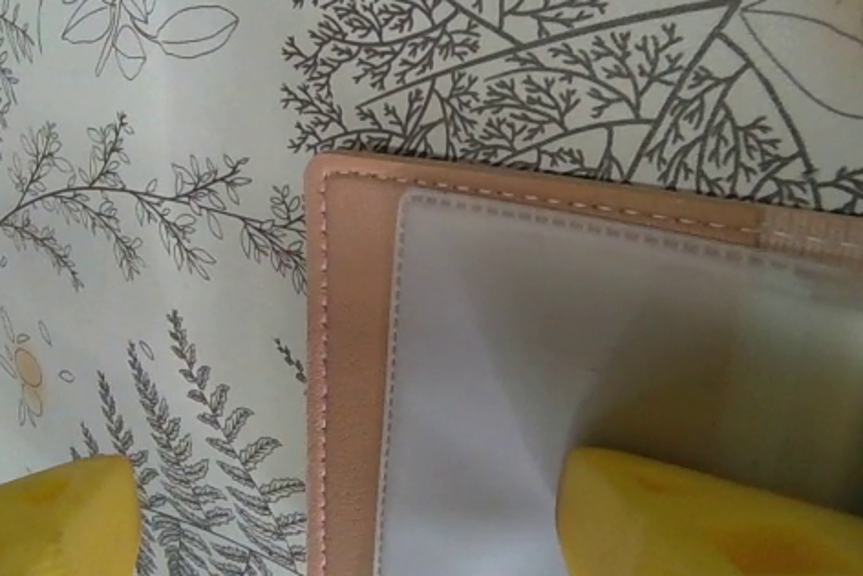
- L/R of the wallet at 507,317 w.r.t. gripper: right
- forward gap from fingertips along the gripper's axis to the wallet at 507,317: 10 millimetres
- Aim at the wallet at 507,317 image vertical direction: up
